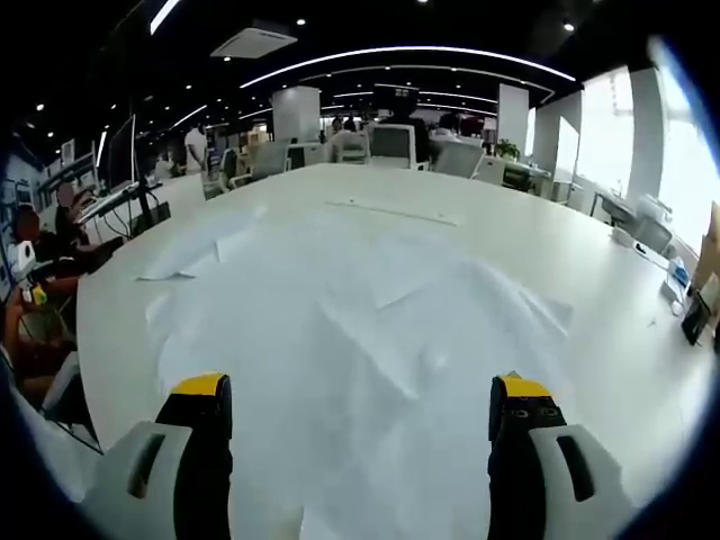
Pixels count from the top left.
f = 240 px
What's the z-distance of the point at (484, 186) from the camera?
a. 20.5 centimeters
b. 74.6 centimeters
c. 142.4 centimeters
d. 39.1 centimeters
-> b.
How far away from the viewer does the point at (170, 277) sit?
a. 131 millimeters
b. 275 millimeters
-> b.
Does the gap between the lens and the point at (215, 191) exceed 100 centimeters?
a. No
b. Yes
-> b.
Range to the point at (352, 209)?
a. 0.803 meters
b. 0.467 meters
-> b.
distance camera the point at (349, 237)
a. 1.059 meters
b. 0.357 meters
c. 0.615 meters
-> b.
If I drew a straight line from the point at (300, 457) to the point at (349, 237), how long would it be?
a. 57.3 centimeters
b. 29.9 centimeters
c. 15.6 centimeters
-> b.
